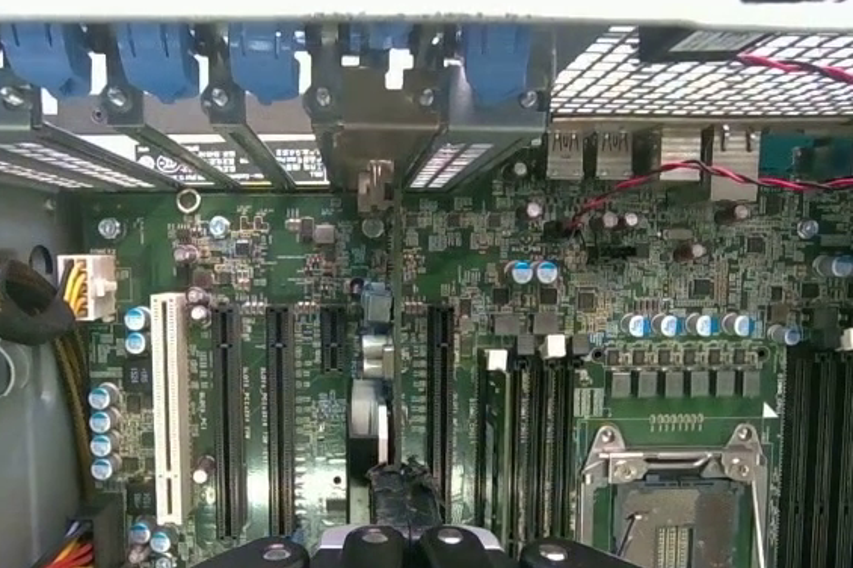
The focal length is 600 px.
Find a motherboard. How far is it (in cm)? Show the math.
Position in the image: (583, 379)
Edge pixels: (91, 353), (795, 380)
Apparent size = sqrt((795 - 91)**2 + (380 - 353)**2) = 705 px
Physical size ~ 27.8 cm
Distance from the camera = focal length * physical size / apparent size = 600 * 27.8 / 705 = 23.7 cm
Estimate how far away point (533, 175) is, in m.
0.23
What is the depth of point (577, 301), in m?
0.23
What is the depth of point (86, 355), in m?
0.23
